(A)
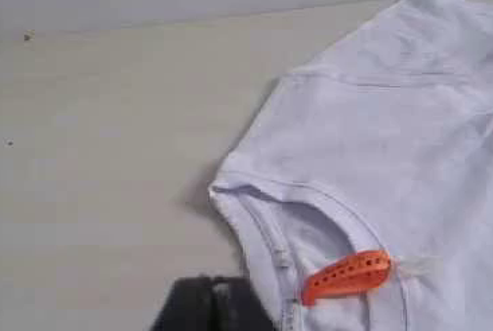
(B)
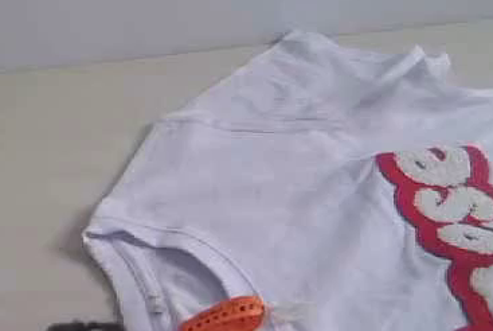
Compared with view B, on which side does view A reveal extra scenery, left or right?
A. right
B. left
B.
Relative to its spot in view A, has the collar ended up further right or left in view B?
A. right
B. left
B.
